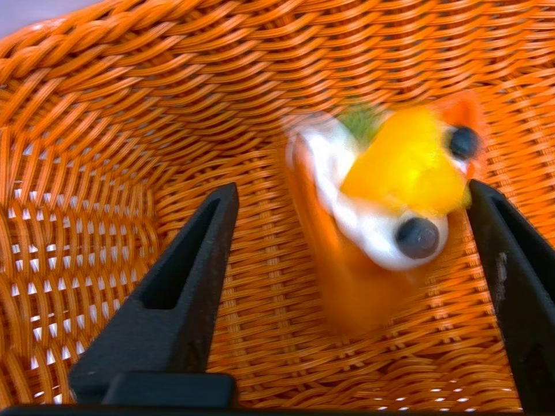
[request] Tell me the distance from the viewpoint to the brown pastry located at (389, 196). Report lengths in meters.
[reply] approximately 0.133 meters
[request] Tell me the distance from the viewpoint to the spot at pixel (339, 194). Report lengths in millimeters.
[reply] approximately 143 millimeters
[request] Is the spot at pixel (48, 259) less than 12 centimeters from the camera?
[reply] no
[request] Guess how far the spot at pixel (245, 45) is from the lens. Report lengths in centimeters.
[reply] approximately 15.7 centimeters
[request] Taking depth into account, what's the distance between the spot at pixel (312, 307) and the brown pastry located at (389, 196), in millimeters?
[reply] approximately 78 millimeters
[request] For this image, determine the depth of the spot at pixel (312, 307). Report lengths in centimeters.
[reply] approximately 18.5 centimeters
